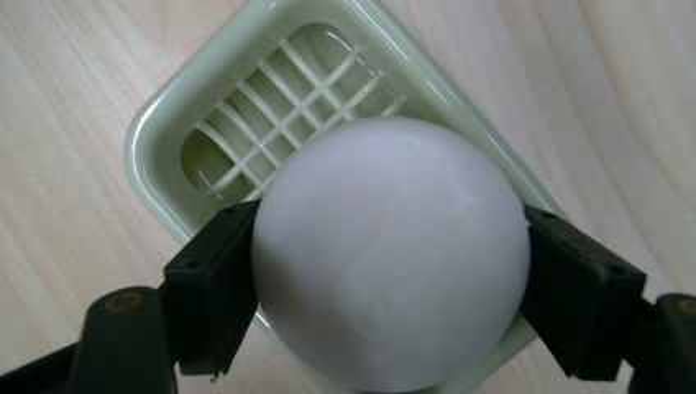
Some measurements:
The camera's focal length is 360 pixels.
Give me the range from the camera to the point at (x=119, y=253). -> 5.3 inches
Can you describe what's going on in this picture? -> Two black gripper fingers are on either side of a smooth, round, whitish object that looks like a bar of soap. It is over a pale green tray with a grid in its base, and the tray sits on a light wood-grain surface.
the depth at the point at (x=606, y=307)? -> 2.5 inches
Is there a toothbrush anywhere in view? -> No, there is no toothbrush in view.
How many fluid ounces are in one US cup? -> 8 fluid ounces
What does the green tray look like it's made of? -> Glossy plastic
